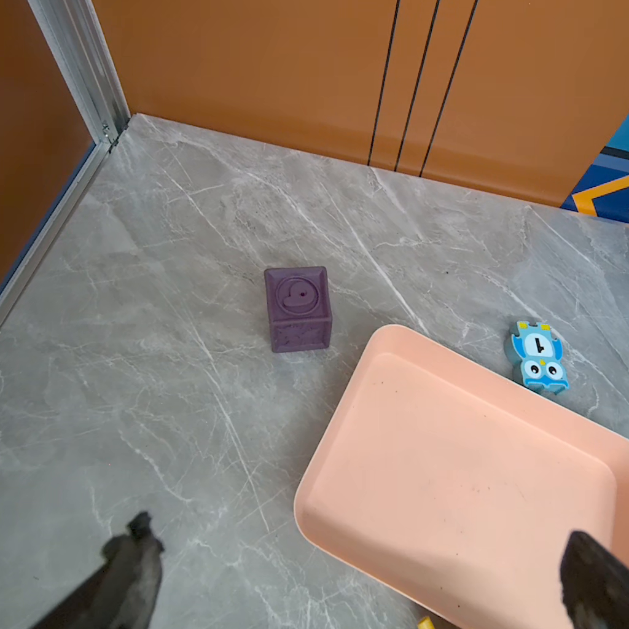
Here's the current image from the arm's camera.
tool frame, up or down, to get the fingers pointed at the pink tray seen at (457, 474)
down

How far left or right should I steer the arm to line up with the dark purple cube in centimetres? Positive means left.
6.0

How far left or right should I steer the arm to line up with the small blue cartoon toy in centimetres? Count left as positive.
-16.7

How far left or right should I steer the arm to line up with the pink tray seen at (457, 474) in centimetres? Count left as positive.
-8.1

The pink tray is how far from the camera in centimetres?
36.3

